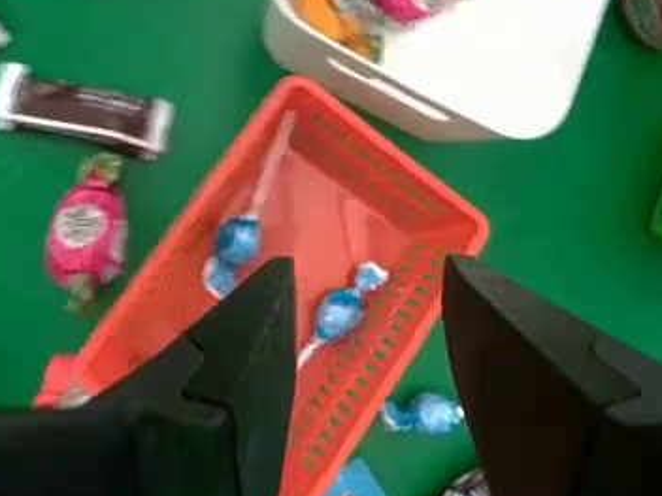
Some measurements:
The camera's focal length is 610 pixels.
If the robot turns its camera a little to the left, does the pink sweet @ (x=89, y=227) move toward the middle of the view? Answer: Yes
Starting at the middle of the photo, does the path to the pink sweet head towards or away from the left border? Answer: Towards
